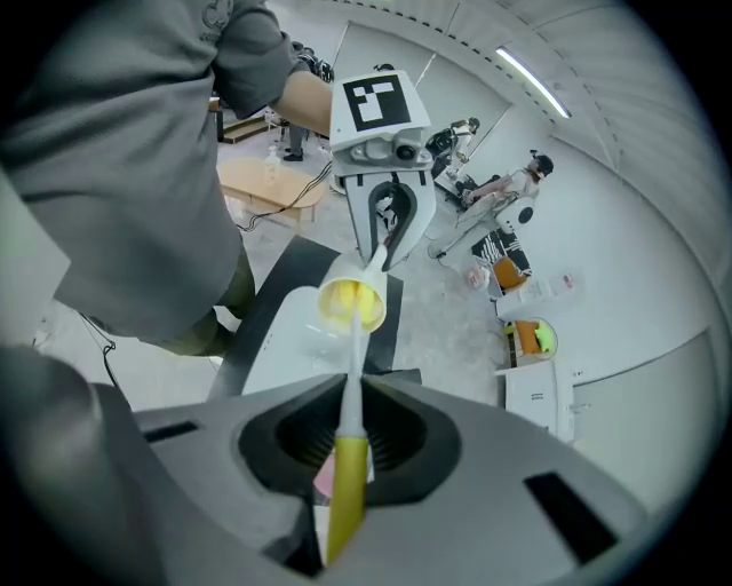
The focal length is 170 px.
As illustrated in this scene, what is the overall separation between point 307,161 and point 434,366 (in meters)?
3.266

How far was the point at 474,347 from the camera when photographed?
1719mm

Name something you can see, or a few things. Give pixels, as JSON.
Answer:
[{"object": "brush", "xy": [347, 480]}]

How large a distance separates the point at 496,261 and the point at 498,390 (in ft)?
5.766

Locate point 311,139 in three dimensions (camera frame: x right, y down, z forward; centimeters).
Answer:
(-92.4, -314.2, 277.0)

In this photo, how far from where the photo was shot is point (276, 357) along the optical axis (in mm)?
460

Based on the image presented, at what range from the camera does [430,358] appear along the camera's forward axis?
1489mm

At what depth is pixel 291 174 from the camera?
1.267m

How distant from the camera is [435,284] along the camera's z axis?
6.334ft

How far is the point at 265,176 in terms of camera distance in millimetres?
1050

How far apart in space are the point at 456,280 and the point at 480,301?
1.614ft

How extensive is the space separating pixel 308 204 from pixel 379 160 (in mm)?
1239

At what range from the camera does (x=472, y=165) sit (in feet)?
9.437

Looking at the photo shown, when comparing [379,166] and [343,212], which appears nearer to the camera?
[379,166]

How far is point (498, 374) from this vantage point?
161.6 cm

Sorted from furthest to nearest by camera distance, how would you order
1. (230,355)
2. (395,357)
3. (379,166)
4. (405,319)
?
(405,319)
(395,357)
(230,355)
(379,166)

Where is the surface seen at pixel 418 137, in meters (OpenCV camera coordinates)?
(0.049, -0.124, 0.106)

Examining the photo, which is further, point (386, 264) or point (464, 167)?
point (464, 167)
